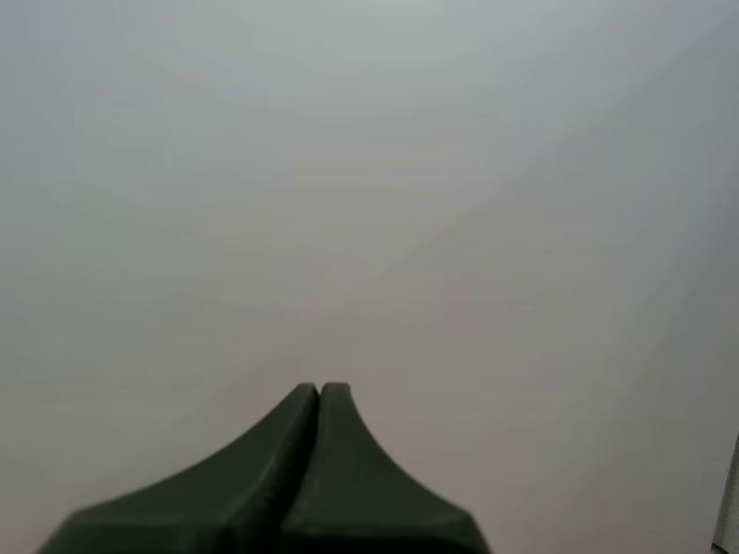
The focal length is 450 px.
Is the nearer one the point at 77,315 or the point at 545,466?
the point at 77,315

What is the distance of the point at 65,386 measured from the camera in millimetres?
393

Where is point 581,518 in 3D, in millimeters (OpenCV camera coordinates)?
(223, 253, 472)

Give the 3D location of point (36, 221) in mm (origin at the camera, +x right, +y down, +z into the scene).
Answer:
(-265, -48, 350)

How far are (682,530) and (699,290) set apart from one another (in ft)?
0.914

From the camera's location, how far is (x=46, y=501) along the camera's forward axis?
42.7cm

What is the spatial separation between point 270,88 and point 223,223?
4.34 inches

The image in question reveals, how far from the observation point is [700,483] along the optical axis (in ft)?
1.532

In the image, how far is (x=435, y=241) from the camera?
1.233 ft

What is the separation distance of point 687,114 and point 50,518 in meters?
0.684

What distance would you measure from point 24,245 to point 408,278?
0.311m

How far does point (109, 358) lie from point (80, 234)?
4.31 inches

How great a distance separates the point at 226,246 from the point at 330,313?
10.3cm

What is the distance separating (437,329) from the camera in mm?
398

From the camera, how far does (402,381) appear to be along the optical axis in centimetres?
41.1

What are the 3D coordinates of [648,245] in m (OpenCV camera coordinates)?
(0.242, -0.032, 0.390)

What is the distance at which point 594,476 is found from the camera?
1.501 ft

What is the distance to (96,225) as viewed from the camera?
1.158 feet

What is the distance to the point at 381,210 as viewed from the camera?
0.365 metres

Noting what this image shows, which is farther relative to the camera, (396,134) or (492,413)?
(492,413)

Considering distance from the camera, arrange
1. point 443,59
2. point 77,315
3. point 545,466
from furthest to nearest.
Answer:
point 545,466
point 77,315
point 443,59

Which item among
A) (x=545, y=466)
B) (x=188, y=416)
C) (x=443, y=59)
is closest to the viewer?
(x=443, y=59)

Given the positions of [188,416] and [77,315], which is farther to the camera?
[188,416]
